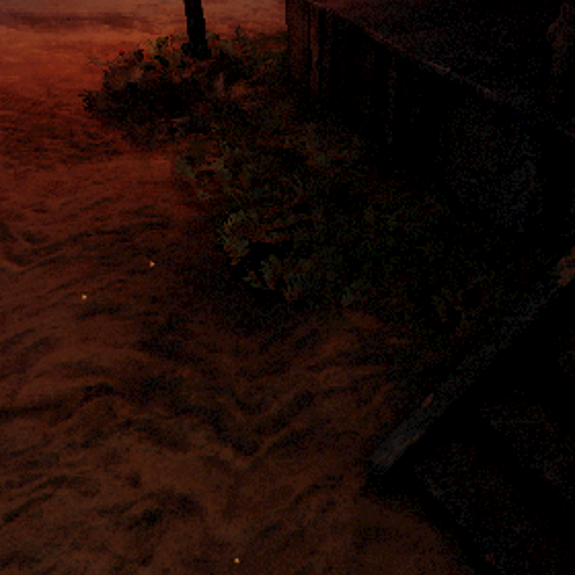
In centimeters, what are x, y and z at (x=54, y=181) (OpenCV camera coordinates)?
(-162, -80, 503)

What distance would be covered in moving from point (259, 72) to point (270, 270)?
8.52 ft

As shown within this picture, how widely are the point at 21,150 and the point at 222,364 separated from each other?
2.85 m

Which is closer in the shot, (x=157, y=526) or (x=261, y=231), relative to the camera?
(x=157, y=526)

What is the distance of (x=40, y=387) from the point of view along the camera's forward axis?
3484 millimetres

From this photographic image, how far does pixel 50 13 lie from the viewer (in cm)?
803

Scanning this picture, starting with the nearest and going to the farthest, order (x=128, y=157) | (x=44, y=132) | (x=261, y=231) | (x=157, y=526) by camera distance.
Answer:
(x=157, y=526) < (x=261, y=231) < (x=128, y=157) < (x=44, y=132)

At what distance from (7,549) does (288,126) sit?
12.6ft

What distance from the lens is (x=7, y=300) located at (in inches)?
158

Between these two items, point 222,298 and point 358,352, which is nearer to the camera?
point 358,352

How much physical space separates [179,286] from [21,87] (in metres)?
3.41

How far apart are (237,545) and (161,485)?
1.43 feet

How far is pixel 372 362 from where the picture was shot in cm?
352

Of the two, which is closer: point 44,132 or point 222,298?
point 222,298

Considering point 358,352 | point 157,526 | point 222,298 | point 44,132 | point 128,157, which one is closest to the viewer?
point 157,526

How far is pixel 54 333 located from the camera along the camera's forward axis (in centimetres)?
379

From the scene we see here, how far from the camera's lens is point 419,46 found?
14.6 ft

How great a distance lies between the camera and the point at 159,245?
173 inches

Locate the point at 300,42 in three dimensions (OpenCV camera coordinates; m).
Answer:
(0.13, -2.25, 5.82)

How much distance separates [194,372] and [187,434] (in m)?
0.38

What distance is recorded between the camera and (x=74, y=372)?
11.8 feet

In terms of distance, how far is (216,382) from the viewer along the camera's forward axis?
11.3 feet

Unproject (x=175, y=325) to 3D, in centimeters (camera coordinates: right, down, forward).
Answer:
(-58, 18, 381)
